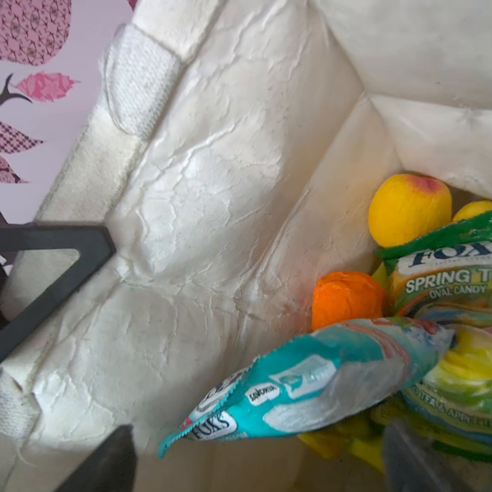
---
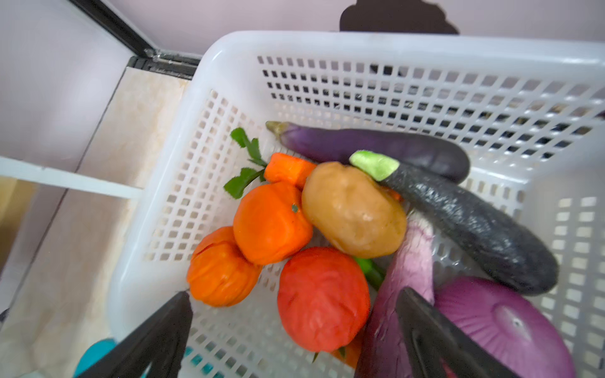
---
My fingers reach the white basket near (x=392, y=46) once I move seven centimetres to the right, ten centimetres up and eleven centimetres forward.
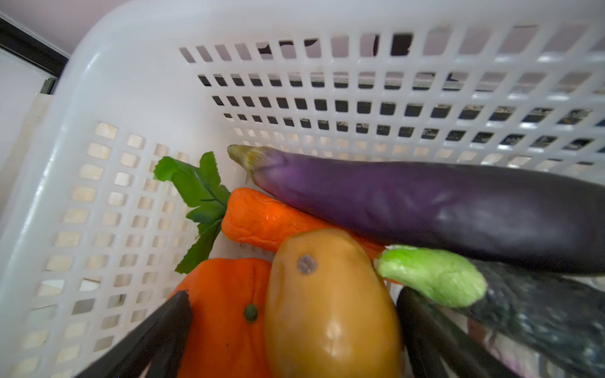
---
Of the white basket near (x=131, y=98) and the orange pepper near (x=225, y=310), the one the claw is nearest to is the orange pepper.
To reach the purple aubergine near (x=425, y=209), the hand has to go right.
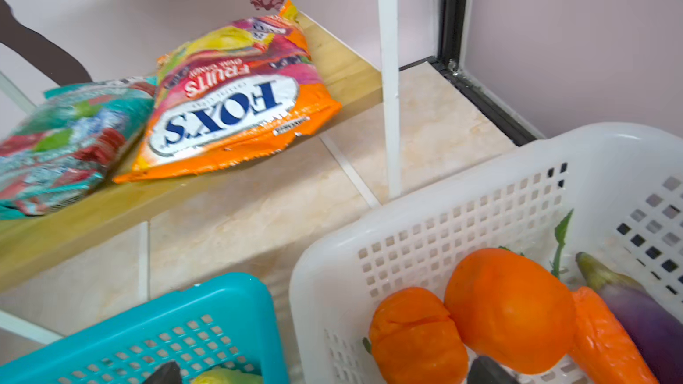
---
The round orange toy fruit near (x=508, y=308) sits fourteen centimetres from the gripper's fingertips.
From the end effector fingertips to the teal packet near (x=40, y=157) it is twenty-two centimetres.
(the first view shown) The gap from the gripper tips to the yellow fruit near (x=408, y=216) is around twenty-three centimetres.
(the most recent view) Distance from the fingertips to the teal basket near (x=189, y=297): fourteen centimetres.
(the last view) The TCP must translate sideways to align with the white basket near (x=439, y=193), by eight centimetres to the right.
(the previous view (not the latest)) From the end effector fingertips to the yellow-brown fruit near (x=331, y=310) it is three centimetres.
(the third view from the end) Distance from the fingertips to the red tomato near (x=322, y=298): seven centimetres.
